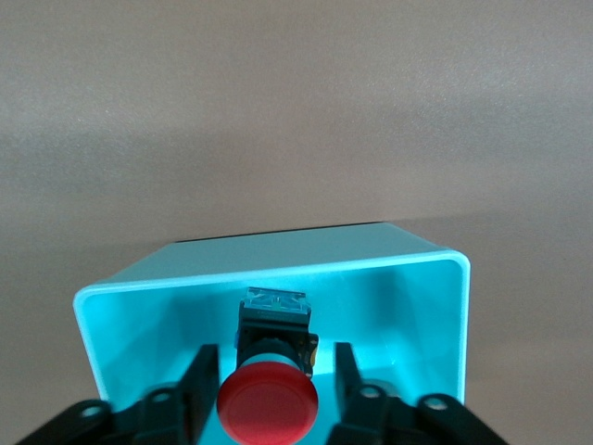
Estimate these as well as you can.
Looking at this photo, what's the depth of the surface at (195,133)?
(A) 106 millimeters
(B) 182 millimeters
B
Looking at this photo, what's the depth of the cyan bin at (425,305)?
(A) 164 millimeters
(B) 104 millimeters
A
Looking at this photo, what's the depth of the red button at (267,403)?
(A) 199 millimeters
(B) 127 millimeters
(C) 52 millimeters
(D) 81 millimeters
B
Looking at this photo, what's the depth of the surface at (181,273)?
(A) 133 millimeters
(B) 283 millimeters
A
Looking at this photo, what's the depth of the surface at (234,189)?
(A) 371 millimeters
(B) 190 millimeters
B
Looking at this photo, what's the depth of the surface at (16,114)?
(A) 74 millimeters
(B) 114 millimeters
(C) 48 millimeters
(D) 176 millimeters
D
